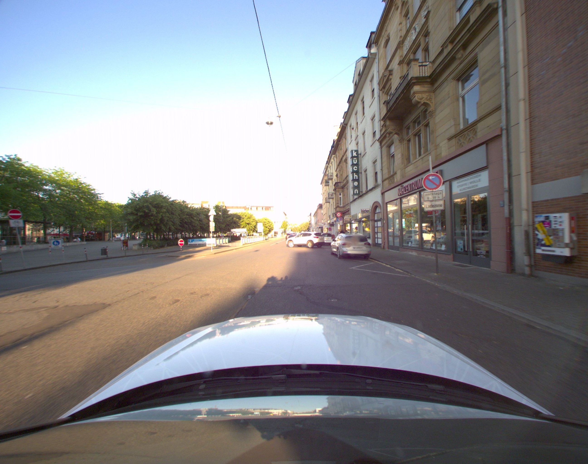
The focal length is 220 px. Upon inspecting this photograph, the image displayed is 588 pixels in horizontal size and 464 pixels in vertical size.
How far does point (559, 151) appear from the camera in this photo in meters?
5.60

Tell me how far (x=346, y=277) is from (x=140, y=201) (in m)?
28.8

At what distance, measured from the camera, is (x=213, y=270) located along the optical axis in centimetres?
934

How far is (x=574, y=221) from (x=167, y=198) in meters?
36.0

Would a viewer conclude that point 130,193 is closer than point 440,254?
No

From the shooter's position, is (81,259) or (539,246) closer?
(539,246)

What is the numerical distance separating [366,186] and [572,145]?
1743 centimetres

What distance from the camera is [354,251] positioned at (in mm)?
11934

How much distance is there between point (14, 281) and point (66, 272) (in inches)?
88.5

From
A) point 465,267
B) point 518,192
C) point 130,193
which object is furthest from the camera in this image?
point 130,193

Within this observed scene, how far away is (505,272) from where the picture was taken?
273 inches

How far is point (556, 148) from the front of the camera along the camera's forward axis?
5668mm

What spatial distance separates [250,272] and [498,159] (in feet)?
30.7

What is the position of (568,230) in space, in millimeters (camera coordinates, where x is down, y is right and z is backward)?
(-10, 6491, -5288)

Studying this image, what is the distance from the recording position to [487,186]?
7.77 metres

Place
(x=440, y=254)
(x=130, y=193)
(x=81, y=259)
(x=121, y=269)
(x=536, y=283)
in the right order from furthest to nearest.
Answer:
1. (x=130, y=193)
2. (x=81, y=259)
3. (x=121, y=269)
4. (x=440, y=254)
5. (x=536, y=283)

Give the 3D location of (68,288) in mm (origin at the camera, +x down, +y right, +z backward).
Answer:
(1762, -7037, -6739)

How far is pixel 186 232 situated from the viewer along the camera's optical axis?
126 ft

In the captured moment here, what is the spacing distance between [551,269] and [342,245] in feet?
25.1

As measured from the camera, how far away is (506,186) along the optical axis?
691 cm

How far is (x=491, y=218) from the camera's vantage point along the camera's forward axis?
24.8 feet

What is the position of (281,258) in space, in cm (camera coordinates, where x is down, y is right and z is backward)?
(164, -101, -1332)

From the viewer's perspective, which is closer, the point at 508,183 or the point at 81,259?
the point at 508,183
